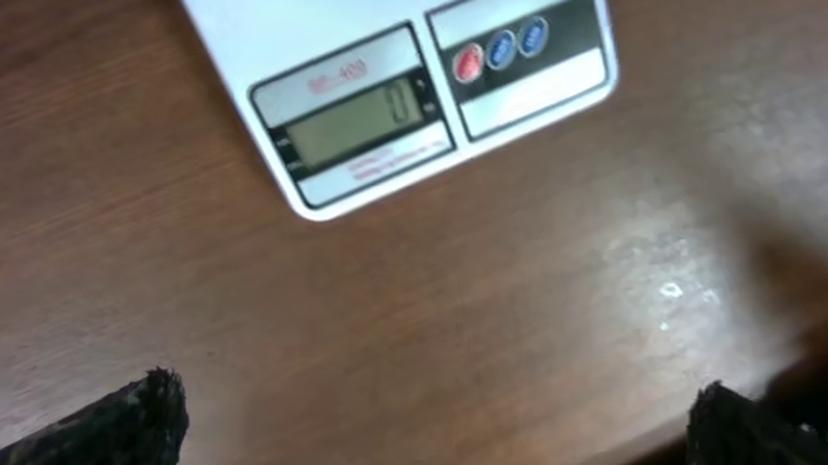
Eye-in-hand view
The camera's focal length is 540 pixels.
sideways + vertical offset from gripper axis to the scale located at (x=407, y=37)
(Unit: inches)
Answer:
0.6 in left / 1.7 in up
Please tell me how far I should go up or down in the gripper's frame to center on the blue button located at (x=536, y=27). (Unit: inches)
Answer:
1.8 in up
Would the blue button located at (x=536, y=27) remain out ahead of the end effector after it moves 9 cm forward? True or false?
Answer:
true
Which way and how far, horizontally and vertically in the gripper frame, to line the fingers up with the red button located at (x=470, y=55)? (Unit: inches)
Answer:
0.4 in right / 1.4 in up
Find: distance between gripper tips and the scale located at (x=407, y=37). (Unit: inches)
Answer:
approx. 6.1 in
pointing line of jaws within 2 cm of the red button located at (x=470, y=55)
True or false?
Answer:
false
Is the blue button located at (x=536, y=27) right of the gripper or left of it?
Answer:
right
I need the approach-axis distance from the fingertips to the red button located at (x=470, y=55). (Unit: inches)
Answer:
approx. 6.0 in
